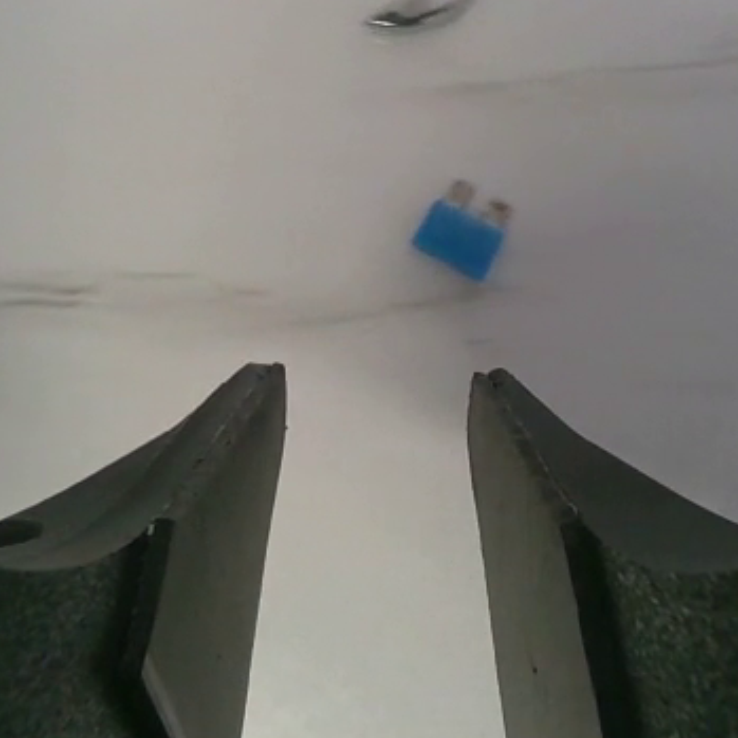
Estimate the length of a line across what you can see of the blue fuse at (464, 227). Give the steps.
True span: about 1.8 cm
Endpoints: (430, 209), (499, 246)
Apparent span = sqrt((499 - 430)^2 + (246 - 209)^2) = 78 px
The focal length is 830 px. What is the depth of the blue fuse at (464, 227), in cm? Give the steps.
Depth = focal length * true span / apparent span = 830 * 1.8 / 78 = 19.2 cm
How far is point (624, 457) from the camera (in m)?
0.19
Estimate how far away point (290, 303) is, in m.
0.20
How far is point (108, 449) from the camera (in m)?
0.20
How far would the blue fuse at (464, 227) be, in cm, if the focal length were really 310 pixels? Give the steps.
Depth = focal length * true span / apparent span = 310 * 1.8 / 78 = 7.2 cm
